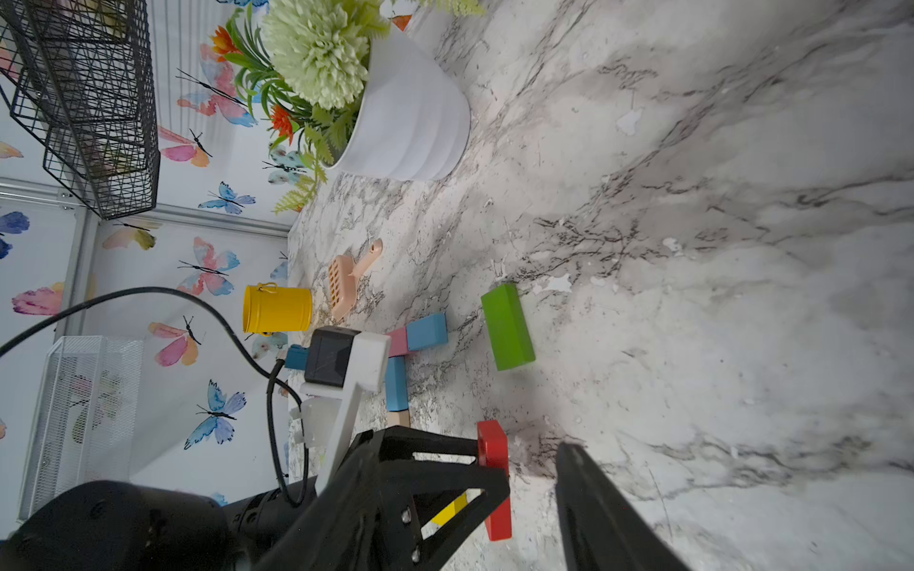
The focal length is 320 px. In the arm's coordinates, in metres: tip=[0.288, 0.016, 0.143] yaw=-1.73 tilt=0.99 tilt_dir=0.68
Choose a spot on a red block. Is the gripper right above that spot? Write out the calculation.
Red block: pixel (493, 438)
Spot straight below the gripper: (641, 399)
Gap right in the picture ≈ -0.063 m
Gap up in the picture ≈ -0.024 m
Picture right, in the arm's axes = (cos(yaw), sin(yaw)) = (cos(-1.73), sin(-1.73)) = (-0.159, -0.987)
Picture up, in the arm's axes = (-sin(yaw), cos(yaw)) = (0.987, -0.159)
Move = gap right * picture right + gap up * picture up = -0.063 * (-0.159, -0.987) + (-0.024) * (0.987, -0.159) = (-0.014, 0.066) m
Target = tip + move = (0.288, 0.016) + (-0.014, 0.066) = (0.274, 0.082) m
Distance to move = sqrt((-0.014)^2 + 0.066^2) = 0.067 m
Lined up (within 0.02 m)? 0.067 >= 0.02, so no
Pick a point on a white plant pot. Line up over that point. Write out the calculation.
White plant pot: pixel (407, 141)
Spot straight below the gripper: (641, 399)
Gap right in the picture ≈ -0.147 m
Gap up in the picture ≈ 0.186 m
Picture right, in the arm's axes = (cos(yaw), sin(yaw)) = (cos(-1.73), sin(-1.73)) = (-0.159, -0.987)
Picture up, in the arm's axes = (-sin(yaw), cos(yaw)) = (0.987, -0.159)
Move = gap right * picture right + gap up * picture up = -0.147 * (-0.159, -0.987) + 0.186 * (0.987, -0.159) = (0.207, 0.116) m
Target = tip + move = (0.288, 0.016) + (0.207, 0.116) = (0.495, 0.132) m
Distance to move = sqrt(0.207^2 + 0.116^2) = 0.237 m
Already lined up (within 0.02 m)? 0.237 >= 0.02, so no
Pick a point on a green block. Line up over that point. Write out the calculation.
Green block: pixel (509, 336)
Spot straight below the gripper: (641, 399)
Gap right in the picture ≈ -0.088 m
Gap up in the picture ≈ 0.032 m
Picture right, in the arm's axes = (cos(yaw), sin(yaw)) = (cos(-1.73), sin(-1.73)) = (-0.159, -0.987)
Picture up, in the arm's axes = (-sin(yaw), cos(yaw)) = (0.987, -0.159)
Move = gap right * picture right + gap up * picture up = -0.088 * (-0.159, -0.987) + 0.032 * (0.987, -0.159) = (0.046, 0.082) m
Target = tip + move = (0.288, 0.016) + (0.046, 0.082) = (0.334, 0.098) m
Distance to move = sqrt(0.046^2 + 0.082^2) = 0.094 m
Already lined up (within 0.02 m)? 0.094 >= 0.02, so no
